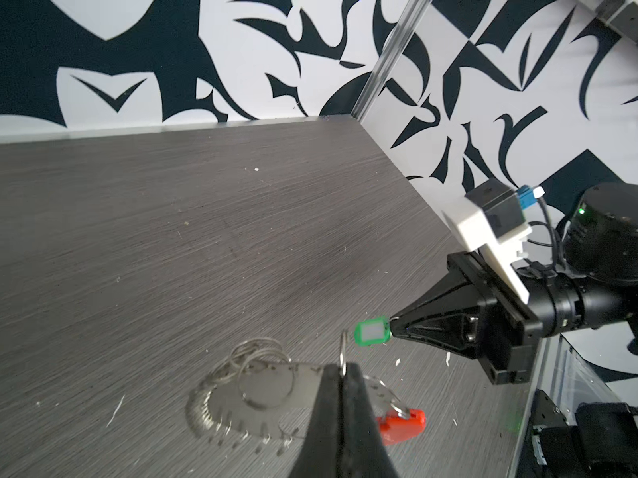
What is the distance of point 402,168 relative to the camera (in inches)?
30.68

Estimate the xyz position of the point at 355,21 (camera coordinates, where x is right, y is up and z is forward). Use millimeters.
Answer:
(81, 444, 560)

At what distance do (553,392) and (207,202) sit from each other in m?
0.72

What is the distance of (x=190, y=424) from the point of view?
281 millimetres

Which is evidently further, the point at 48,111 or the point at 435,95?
the point at 435,95

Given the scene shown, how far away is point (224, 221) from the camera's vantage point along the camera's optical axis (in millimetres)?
417

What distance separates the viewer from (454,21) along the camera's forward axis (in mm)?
569

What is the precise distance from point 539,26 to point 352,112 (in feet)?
1.53

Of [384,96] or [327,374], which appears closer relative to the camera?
[327,374]

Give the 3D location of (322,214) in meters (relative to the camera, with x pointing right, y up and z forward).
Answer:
(0.010, 0.046, 0.509)

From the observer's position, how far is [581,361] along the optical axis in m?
0.59

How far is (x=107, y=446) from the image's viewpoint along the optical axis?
25.5cm

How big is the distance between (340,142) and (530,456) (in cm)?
66.4

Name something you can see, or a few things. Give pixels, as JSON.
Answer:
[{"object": "keyring", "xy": [264, 348]}]

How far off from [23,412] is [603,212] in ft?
1.57

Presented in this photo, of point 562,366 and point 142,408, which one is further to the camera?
point 562,366

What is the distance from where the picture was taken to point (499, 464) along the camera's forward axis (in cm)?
38.4

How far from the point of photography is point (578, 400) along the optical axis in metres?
0.52
